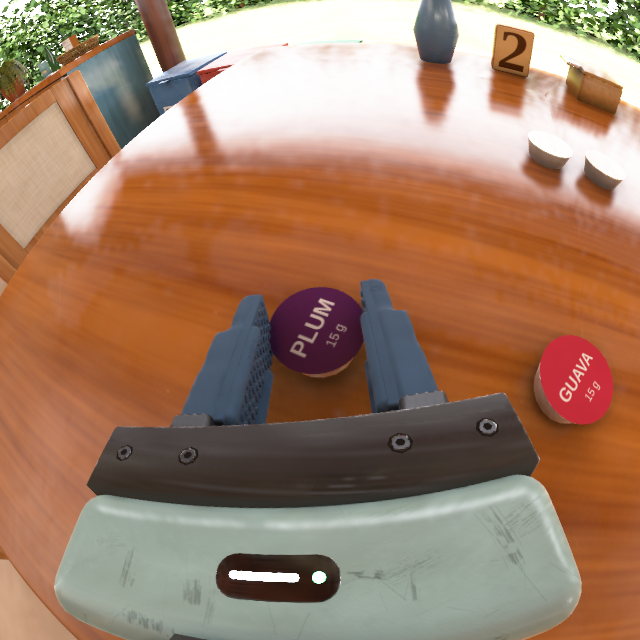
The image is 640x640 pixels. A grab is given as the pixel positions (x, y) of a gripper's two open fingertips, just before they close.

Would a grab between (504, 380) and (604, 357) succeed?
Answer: Yes

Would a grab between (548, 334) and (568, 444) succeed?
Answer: Yes

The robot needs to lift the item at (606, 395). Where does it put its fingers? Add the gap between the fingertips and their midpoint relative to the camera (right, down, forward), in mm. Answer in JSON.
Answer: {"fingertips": [[532, 333], [596, 443]], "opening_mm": 67, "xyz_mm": [122, 34, 132]}

